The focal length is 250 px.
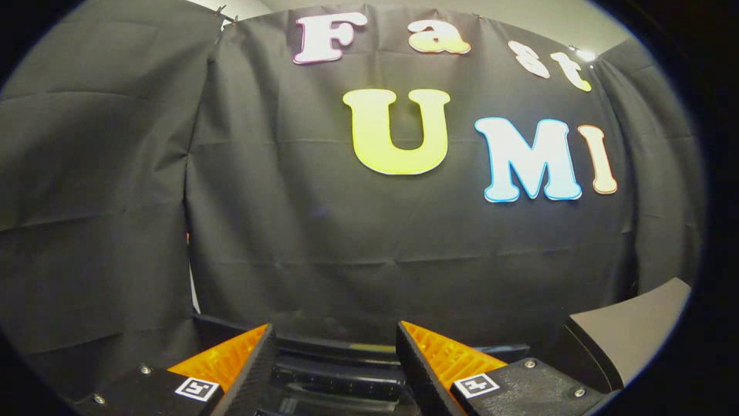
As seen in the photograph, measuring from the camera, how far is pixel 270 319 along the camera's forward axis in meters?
0.602

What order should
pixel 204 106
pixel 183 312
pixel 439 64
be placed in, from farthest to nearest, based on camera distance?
pixel 439 64 → pixel 204 106 → pixel 183 312

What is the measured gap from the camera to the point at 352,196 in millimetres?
679

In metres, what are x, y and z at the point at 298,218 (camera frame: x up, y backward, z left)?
(-0.032, -0.653, 0.187)

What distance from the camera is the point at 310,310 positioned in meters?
0.636

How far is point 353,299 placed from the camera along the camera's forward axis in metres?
0.659

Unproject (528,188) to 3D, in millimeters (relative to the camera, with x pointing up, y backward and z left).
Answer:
(75, -664, -491)

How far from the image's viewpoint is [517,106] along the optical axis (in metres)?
0.676

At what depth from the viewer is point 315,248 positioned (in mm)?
652

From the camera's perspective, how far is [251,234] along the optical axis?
611mm

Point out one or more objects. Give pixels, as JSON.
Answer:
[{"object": "lid", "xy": [345, 397]}]

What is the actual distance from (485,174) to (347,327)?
65.1cm

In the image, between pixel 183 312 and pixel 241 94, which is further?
pixel 241 94

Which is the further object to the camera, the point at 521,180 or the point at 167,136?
the point at 521,180

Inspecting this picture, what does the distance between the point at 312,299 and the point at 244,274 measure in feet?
0.674

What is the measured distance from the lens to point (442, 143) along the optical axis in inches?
27.69

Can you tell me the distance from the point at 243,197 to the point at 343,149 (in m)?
0.316

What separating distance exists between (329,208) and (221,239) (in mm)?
308
